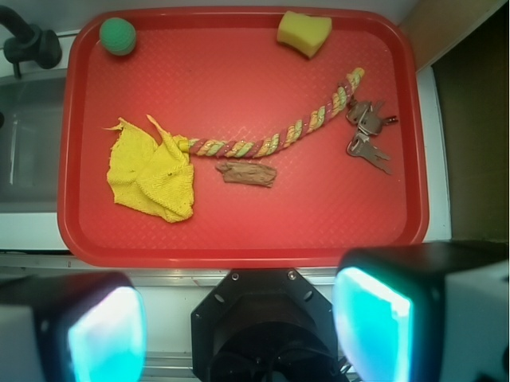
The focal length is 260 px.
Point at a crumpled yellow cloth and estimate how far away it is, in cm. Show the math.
Pixel: (152, 176)
Endpoints: (150, 214), (151, 117)
Size in pixels = sqrt((151 - 150)^2 + (214 - 117)^2) = 97 px
Physical size: about 11.0 cm
Depth = focal length * physical size / size in pixels = 260 * 11.0 / 97 = 29.5 cm
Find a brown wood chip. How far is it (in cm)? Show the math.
Pixel: (248, 172)
Endpoints: (216, 170), (276, 177)
Size in pixels = sqrt((276 - 216)^2 + (177 - 170)^2) = 60 px
Physical size: about 6.6 cm
Depth = focal length * physical size / size in pixels = 260 * 6.6 / 60 = 28.6 cm
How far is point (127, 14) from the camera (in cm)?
29.3
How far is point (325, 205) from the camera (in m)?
0.29
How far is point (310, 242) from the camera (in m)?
0.29
